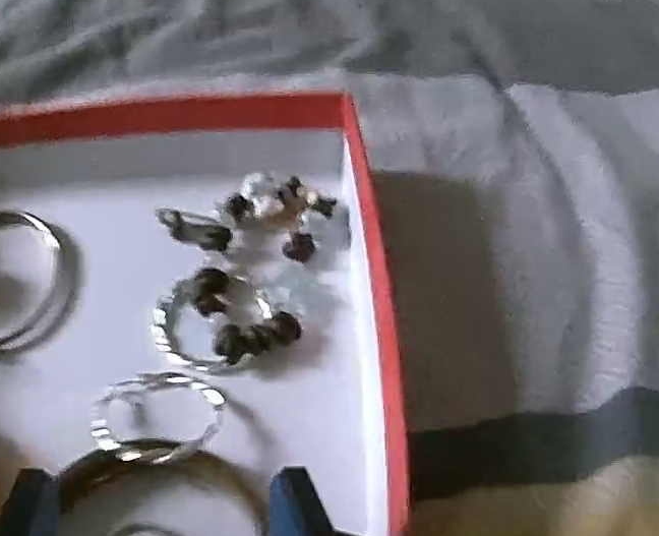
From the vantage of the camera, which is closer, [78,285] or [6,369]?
[6,369]

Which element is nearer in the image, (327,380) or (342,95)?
(327,380)

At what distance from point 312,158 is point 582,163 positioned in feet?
0.415

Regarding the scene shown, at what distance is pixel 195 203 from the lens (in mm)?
239

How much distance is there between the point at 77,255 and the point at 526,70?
0.251 m

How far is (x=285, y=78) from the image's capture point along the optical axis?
0.956 ft

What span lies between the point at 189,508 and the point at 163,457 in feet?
0.056

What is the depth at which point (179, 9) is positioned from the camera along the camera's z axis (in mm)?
346

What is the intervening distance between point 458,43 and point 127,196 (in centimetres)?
20.7

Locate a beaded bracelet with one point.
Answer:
(254, 334)

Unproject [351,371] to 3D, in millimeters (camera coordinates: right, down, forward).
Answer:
(7, 32, 197)

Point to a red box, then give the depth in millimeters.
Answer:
(111,108), 224 millimeters

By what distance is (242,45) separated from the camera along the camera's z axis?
12.38 inches

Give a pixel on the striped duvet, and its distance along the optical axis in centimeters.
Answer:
(579, 94), 31.1 centimeters

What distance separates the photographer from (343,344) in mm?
203

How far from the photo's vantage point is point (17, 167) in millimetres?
234

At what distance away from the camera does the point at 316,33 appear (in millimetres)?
327

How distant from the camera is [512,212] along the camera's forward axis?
0.801 ft

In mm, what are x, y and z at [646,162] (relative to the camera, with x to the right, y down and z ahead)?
(158, -53, 275)

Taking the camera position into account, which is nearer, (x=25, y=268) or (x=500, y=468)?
(x=500, y=468)
